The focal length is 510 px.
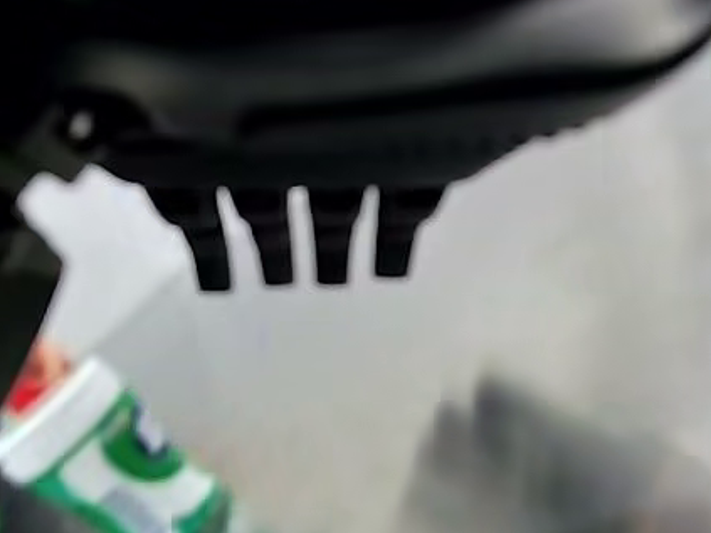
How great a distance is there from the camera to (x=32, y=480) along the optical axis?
19.2 centimetres

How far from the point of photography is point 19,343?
0.252ft

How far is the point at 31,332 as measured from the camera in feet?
0.26

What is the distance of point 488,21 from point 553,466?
0.442 feet

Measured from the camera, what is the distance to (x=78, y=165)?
6.7 cm

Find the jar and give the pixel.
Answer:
(115,469)

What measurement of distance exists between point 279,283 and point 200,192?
0.163ft

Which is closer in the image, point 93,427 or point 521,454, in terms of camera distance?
point 521,454

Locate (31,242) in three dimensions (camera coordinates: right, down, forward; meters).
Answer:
(-0.047, -0.003, 0.071)

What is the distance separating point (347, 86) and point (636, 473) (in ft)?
0.41

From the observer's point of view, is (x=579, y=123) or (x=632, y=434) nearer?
(x=579, y=123)

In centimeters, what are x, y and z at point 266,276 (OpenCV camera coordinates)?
(-2.6, 0.3, 14.6)

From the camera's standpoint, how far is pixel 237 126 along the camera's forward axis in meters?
0.06

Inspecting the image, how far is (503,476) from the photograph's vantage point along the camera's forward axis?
157 millimetres

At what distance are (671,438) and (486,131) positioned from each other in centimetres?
10.9

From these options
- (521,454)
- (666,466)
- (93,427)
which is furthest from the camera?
(93,427)

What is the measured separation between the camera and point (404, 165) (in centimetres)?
7.6

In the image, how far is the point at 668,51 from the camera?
0.06 m
